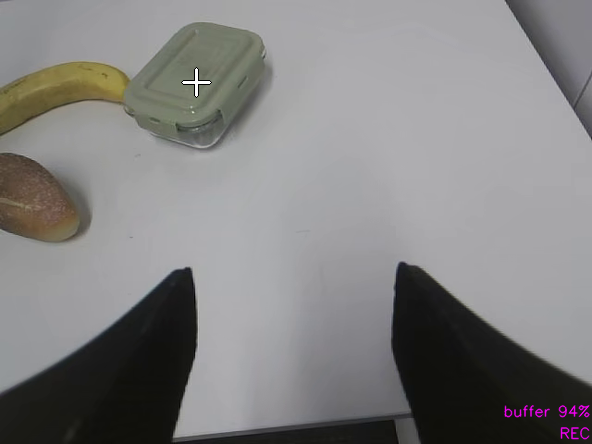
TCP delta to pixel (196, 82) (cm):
left: 8.5 / up: 0.1 / forward: 34.1
